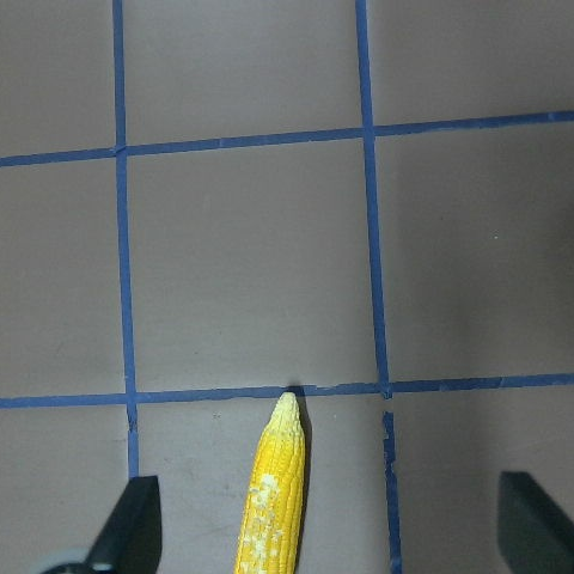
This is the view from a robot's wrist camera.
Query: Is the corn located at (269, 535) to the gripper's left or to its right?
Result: left
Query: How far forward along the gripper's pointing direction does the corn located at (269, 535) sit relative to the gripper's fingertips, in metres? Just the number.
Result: 0.290
